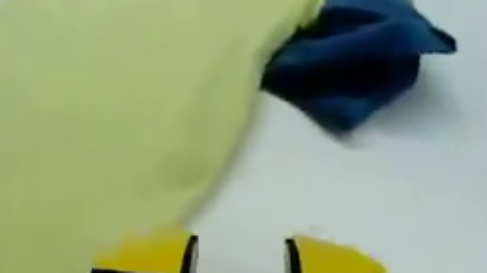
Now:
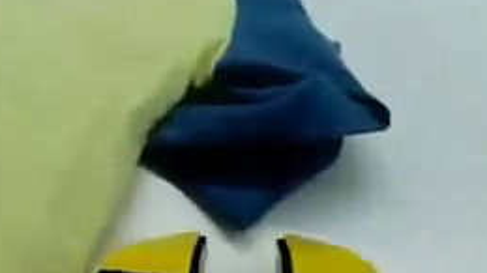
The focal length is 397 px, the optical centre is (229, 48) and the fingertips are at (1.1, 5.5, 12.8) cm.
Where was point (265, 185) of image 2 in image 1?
[365, 96]
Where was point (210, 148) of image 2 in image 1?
[319, 73]
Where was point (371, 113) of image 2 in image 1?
[442, 40]
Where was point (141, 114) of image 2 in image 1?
[259, 52]
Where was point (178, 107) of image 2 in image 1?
[290, 43]
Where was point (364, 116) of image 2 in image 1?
[437, 42]
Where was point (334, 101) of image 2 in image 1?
[414, 32]
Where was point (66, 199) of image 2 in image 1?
[193, 124]
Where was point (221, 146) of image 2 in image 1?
[329, 71]
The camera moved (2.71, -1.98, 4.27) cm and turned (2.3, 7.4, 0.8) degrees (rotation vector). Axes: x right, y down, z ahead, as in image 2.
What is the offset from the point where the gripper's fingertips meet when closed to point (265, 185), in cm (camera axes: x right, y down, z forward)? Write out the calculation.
Match in image 1: (365, 96)
Lens distortion: small
With the camera's turn undone = (365, 96) rotated by (-2.3, -7.4, -0.8) degrees = (311, 109)
Parallax in y = 109 − 185 = -76 px
Pixels from centre = 109 − 48 = 61 px
Depth = (focal length × move down − pixels from centre × move ahead) ÷ parallax = (397 × (-1.98) − 61 × 4.27) ÷ (-76) = (-786.06 − 260.47) ÷ (-76) = -1046.53 ÷ (-76) = 13.8 cm
Right of the camera ≈ 1.3 cm
Down from the camera ≈ 5.0 cm
From the fingertips = (right, down, depth) − fingertips = (1.3, 5.0, 13.8) − (1.1, 5.5, 12.8) = (0.2, -0.5, 1.0) cm
Between the fingers? maybe
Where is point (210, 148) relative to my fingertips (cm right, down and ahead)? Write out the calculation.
Match in image 1: (319, 73)
Lens distortion: small
With the camera's turn undone = (319, 73) rotated by (-2.3, -7.4, -0.8) degrees = (267, 88)
Parallax in y = 88 − 148 = -60 px
Pixels from centre = 88 − 48 = 40 px
Depth = (focal length × move down − pixels from centre × move ahead) ÷ parallax = (397 × (-1.98) − 40 × 4.27) ÷ (-60) = (-786.06 − 170.8) ÷ (-60) = -956.86 ÷ (-60) = 15.9 cm
Right of the camera = (x − centre x) × depth ÷ focal length = (210 − 229) × 15.9 ÷ 397 = -0.8 cm
Down from the camera = (y − centre y) × depth ÷ focal length = (148 − 48) × 15.9 ÷ 397 = 4.0 cm
From the fingertips = (right, down, depth) − fingertips = (-0.8, 4.0, 15.9) − (1.1, 5.5, 12.8) = (-1.9, -1.5, 3.1) cm
Between the fingers? no
